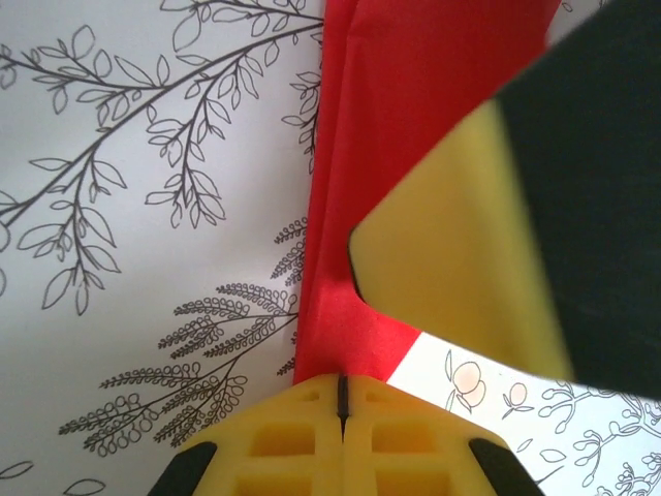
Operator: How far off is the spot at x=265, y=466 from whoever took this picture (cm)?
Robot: around 5.7 centimetres
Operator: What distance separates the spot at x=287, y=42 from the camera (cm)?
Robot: around 9.1 centimetres
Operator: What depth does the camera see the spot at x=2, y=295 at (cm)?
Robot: around 7.1 centimetres
